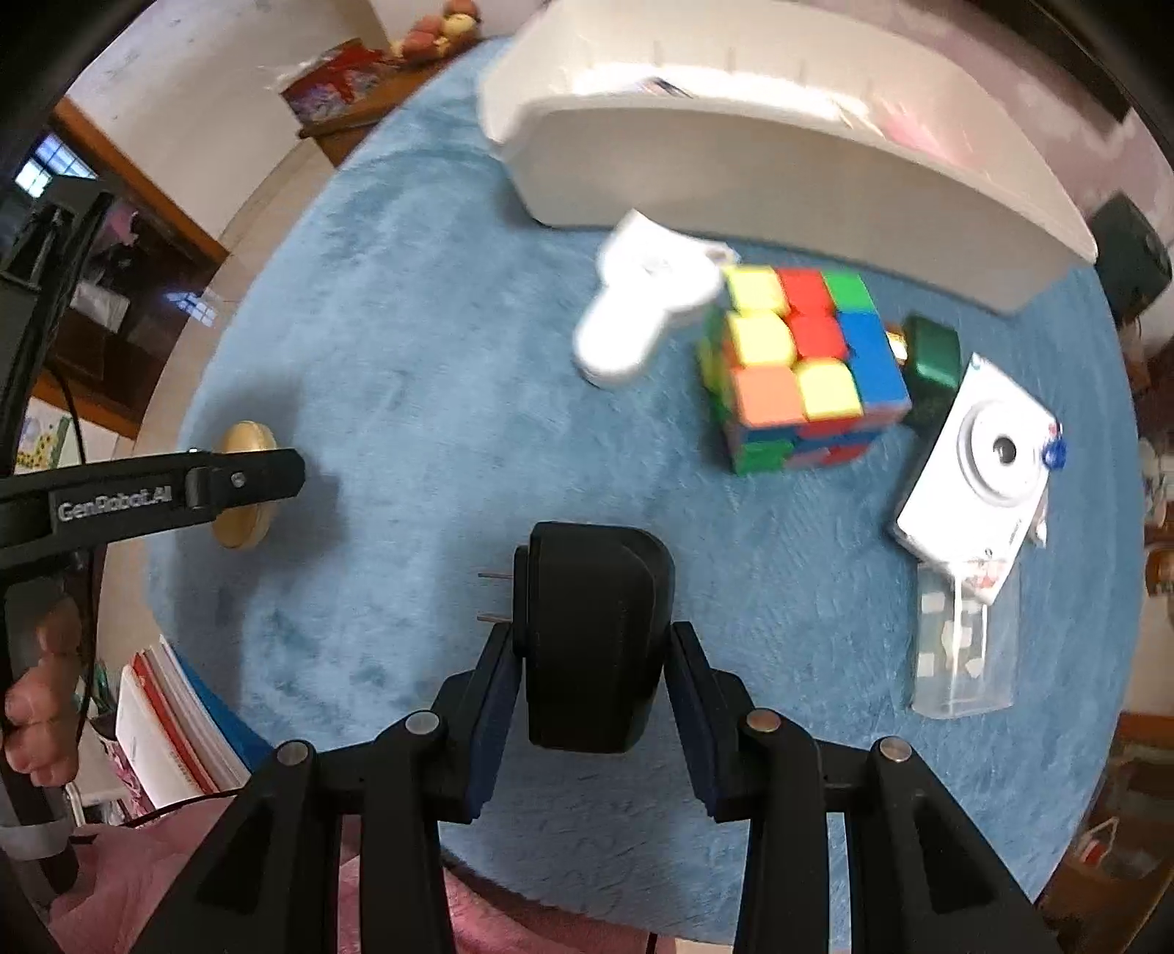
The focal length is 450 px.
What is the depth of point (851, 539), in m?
0.180
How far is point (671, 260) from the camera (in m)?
0.203
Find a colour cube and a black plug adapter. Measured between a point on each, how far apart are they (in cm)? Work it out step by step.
Colour cube: at (772, 326), depth ≈ 14.1 cm
Black plug adapter: at (593, 591), depth ≈ 10.3 cm
Gap in the image plane ≈ 10.5 cm
Depth gap = 14.1 - 10.3 = 3.8 cm
Distance = sqrt(gap in the image plane^2 + depth gap^2) = sqrt(10.5^2 + 3.8^2) = 11.2 cm
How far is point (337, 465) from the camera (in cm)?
21.5
